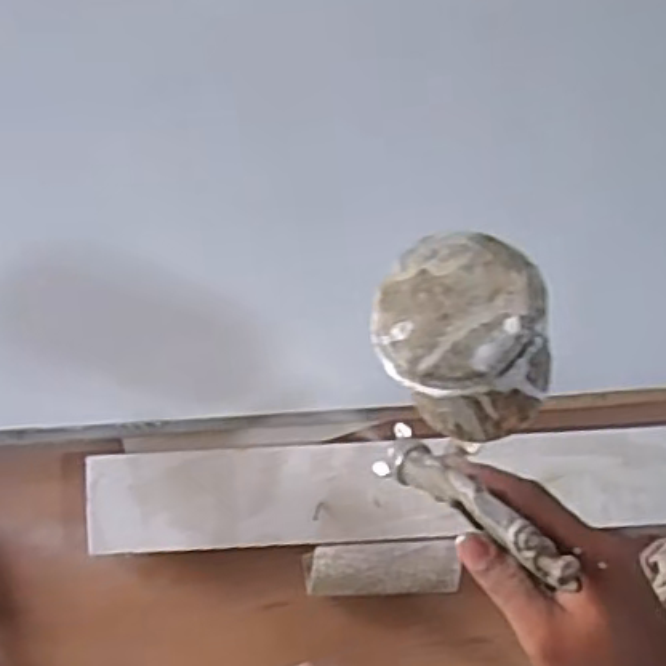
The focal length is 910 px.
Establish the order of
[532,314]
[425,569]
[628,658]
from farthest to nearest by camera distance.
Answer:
[425,569], [628,658], [532,314]

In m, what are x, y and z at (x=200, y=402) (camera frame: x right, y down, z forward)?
(-0.093, 0.051, 0.657)

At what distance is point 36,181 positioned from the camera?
0.745 metres

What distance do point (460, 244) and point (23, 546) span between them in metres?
0.411

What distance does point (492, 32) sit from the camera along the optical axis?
780 mm

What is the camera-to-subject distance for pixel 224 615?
2.093ft

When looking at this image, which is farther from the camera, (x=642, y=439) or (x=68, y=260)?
(x=68, y=260)

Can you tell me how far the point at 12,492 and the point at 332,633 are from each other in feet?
0.821

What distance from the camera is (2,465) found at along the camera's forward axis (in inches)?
26.11

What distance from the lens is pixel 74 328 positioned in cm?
70.9

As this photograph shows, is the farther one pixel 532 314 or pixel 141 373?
pixel 141 373

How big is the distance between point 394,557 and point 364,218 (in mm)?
322

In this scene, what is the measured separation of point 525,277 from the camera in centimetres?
40.7

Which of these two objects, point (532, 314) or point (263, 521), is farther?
point (263, 521)

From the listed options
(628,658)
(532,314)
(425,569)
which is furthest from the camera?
(425,569)

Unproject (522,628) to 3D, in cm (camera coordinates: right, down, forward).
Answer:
(9.8, 15.3, 45.4)

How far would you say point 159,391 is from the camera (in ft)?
2.228

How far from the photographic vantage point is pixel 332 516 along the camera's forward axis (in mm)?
626

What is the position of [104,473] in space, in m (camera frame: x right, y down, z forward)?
(-0.158, 0.099, 0.641)

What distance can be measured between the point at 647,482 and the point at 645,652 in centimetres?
19.0

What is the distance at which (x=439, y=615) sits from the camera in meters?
0.631

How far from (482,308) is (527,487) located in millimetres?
126

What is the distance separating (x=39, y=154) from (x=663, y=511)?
55.0 cm
